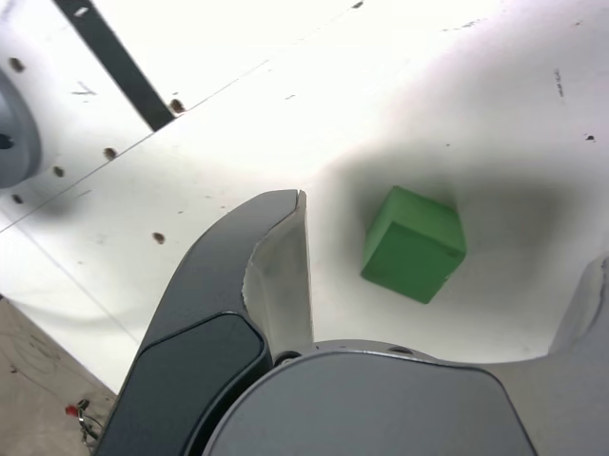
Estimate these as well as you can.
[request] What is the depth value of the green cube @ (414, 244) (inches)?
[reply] 7 inches
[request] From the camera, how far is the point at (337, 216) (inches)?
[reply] 9 inches
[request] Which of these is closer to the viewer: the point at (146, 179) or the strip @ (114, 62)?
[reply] the strip @ (114, 62)
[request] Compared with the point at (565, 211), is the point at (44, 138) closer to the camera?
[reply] no
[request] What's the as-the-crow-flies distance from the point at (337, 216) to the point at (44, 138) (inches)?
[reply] 8 inches
